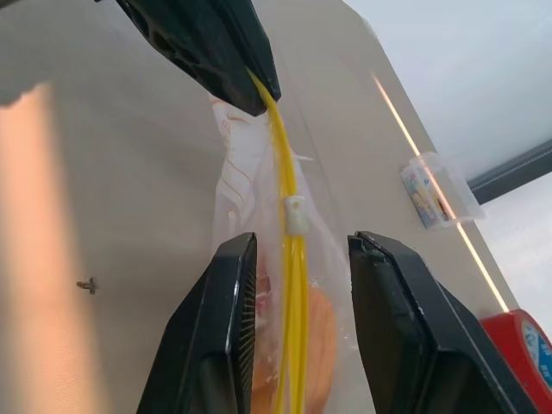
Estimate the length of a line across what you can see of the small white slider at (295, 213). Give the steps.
True span ≈ 1.1 cm
Edge pixels: (294, 196), (298, 235)
Span in pixels = √((298 - 294)² + (235 - 196)²) = 39 px
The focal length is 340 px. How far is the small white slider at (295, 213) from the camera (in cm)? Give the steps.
Distance = focal length · true span / span in pixels = 340 · 1.1 / 39 = 9.6 cm
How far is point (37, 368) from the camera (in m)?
0.120
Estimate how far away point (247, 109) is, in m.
0.107
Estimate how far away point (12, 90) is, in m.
0.160
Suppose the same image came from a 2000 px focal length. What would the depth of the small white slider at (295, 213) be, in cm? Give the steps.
Distance = focal length · true span / span in pixels = 2000 · 1.1 / 39 = 56.4 cm
